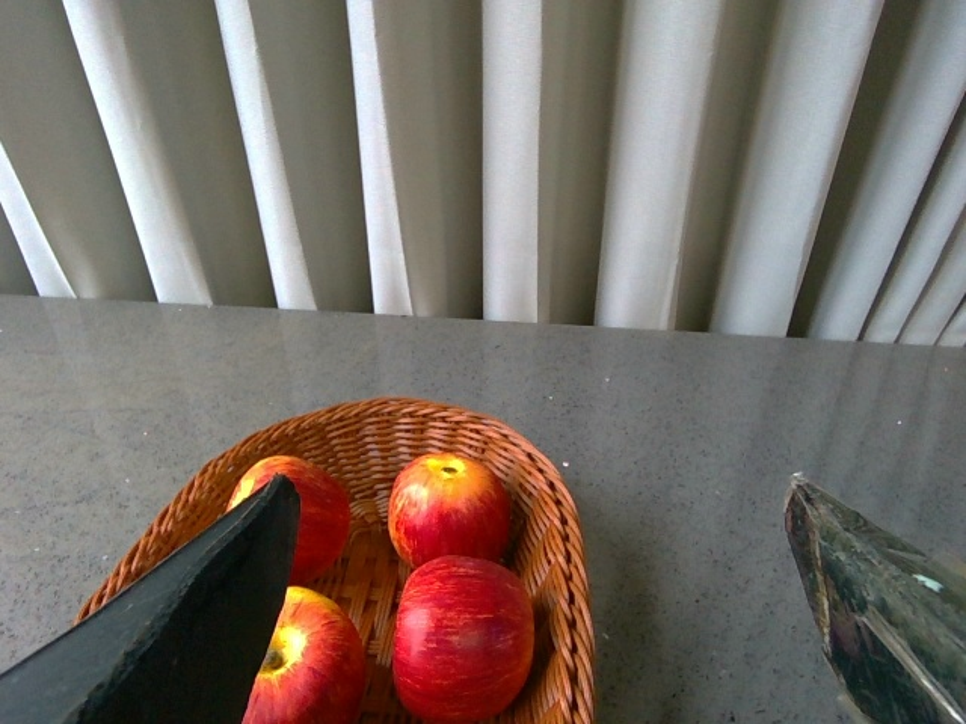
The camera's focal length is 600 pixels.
Operator: I need to know which of the apple at (464, 619) and the basket at (364, 441) is closer to the gripper fingertips.
Robot: The apple
